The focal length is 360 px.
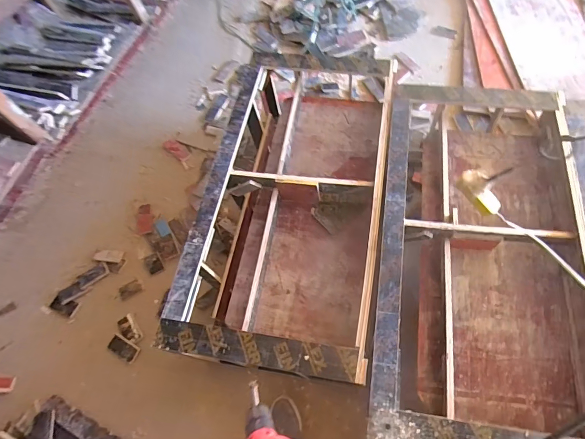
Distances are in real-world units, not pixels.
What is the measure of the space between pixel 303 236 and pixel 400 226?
1.232ft

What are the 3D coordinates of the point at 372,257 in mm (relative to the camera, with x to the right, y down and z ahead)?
(248, 117, 1102)

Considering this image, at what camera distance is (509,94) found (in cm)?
121.9

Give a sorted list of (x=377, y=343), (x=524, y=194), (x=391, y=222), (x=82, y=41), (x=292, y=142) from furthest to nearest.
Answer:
(x=82, y=41), (x=292, y=142), (x=524, y=194), (x=391, y=222), (x=377, y=343)

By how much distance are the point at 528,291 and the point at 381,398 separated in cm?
62.3

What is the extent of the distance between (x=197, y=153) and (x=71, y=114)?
2.335ft

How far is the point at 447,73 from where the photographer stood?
1.879 m

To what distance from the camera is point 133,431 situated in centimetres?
140.0

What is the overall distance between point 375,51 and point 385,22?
21.8 centimetres

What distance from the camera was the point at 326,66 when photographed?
1.442m

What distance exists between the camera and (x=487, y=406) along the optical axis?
989 mm

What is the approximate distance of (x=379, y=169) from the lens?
1212 millimetres

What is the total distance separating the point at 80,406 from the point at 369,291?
1172 millimetres

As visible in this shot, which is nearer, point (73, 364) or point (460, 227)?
point (460, 227)

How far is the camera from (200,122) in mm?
2008

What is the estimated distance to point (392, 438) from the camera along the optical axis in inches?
34.06

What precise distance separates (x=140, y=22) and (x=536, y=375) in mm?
2672

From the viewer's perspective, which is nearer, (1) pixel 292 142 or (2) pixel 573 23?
(1) pixel 292 142

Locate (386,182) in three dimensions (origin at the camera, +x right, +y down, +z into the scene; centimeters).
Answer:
(31.1, -12.1, 116.9)

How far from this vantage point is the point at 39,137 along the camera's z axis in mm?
1945

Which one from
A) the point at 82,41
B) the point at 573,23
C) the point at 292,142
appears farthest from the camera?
the point at 82,41

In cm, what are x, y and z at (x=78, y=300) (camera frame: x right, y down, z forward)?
(-89.0, 34.2, 163.8)

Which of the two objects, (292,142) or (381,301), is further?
(292,142)
